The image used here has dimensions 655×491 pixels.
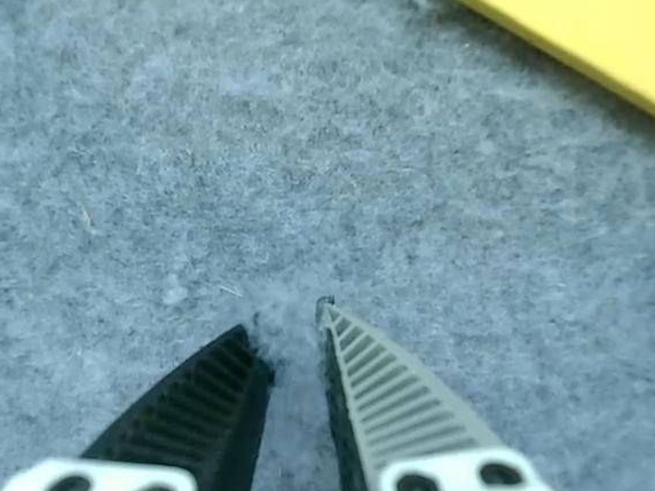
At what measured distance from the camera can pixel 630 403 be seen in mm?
130

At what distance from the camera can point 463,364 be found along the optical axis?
0.131m

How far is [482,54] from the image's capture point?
0.115 metres

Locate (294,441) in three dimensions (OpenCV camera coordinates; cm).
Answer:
(-0.9, 5.3, 14.0)

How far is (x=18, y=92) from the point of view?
12.6cm

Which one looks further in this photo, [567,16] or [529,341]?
[529,341]

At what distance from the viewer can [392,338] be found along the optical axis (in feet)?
0.431

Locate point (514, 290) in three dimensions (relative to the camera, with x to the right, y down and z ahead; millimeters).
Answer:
(45, 11, 126)

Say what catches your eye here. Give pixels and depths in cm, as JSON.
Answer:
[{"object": "yellow triangle", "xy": [589, 12], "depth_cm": 10.3}]

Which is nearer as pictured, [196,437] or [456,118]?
[196,437]

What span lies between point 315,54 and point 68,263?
83 millimetres

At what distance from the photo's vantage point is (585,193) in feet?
0.393

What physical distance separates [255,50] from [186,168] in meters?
0.033

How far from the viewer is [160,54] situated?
12.1cm

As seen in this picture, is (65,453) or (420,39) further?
(65,453)

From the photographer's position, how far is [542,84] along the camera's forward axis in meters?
0.115

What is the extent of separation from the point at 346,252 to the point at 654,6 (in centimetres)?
8.1

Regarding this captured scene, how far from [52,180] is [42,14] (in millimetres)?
40
